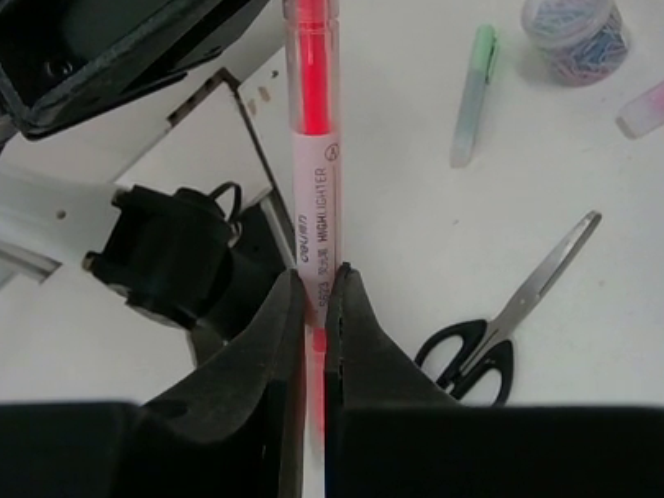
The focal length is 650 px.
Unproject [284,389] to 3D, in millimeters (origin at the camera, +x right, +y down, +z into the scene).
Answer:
(-6, 17, 83)

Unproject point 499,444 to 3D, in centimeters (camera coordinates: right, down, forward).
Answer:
(0.8, 1.0, 3.3)

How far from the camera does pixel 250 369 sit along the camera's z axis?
0.090m

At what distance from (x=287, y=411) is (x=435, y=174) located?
0.421 metres

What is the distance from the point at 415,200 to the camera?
0.486 meters

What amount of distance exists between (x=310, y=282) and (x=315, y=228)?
0.042 feet

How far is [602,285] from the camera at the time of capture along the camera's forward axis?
37.5cm

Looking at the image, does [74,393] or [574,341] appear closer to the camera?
[574,341]

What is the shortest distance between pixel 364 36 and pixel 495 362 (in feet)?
1.151

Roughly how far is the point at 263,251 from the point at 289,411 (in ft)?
1.579

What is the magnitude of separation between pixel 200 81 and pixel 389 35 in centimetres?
25.5

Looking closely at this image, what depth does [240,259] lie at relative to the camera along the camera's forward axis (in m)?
0.482

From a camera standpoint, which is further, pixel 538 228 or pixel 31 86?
pixel 538 228

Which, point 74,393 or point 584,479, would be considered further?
point 74,393

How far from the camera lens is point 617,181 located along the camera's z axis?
1.293 feet

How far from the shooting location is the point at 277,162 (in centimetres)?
60.3

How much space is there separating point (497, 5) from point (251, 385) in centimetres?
50.5

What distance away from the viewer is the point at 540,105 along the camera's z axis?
0.452m

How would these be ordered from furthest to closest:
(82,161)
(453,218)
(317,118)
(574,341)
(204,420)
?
(82,161), (453,218), (574,341), (317,118), (204,420)

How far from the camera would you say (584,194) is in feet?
1.326

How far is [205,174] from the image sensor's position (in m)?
0.664

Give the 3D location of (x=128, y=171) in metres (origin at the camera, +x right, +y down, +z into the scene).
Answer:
(-0.238, -0.092, 0.760)

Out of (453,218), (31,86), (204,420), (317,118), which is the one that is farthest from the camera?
(453,218)
